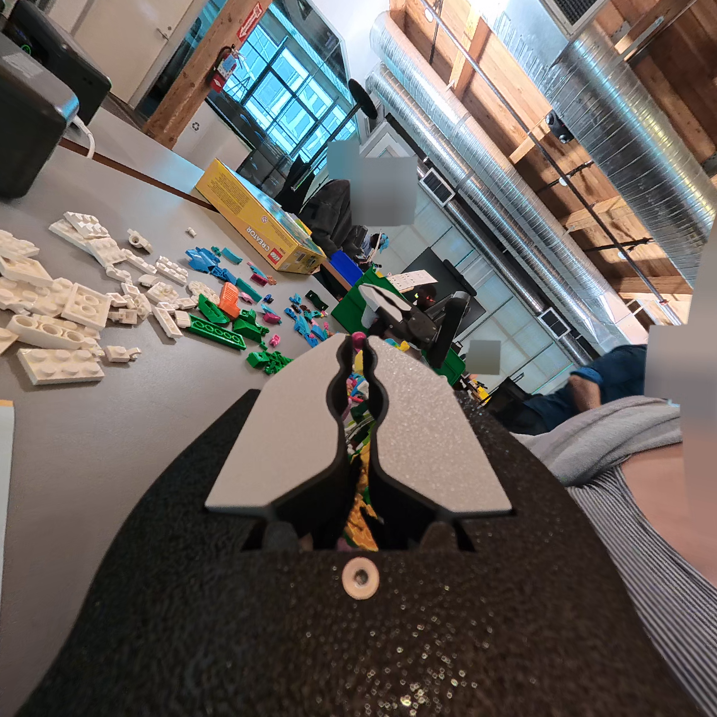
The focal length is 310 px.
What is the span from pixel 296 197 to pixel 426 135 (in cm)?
391.1

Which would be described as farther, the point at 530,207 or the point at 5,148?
the point at 530,207

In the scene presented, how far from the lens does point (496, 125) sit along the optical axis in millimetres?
4539

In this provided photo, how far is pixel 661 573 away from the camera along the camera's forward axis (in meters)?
0.222

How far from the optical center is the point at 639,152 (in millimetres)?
2135

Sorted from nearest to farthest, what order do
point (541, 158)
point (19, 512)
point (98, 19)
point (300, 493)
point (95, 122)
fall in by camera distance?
point (300, 493) → point (19, 512) → point (95, 122) → point (98, 19) → point (541, 158)

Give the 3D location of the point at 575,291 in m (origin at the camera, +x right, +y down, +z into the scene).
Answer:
(3.394, -1.041, 4.944)

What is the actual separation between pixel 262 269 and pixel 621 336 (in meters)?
5.853

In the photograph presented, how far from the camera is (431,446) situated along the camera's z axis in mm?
77

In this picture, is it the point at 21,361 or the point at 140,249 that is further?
the point at 140,249

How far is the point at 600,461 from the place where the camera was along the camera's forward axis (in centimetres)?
31.5

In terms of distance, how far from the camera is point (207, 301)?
25.4cm

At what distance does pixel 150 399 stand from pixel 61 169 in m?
0.230

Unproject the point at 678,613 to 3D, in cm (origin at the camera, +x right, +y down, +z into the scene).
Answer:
(20.8, 16.6, 20.3)

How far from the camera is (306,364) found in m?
0.106

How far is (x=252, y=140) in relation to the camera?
190.14 inches

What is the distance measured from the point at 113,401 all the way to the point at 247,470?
0.356ft
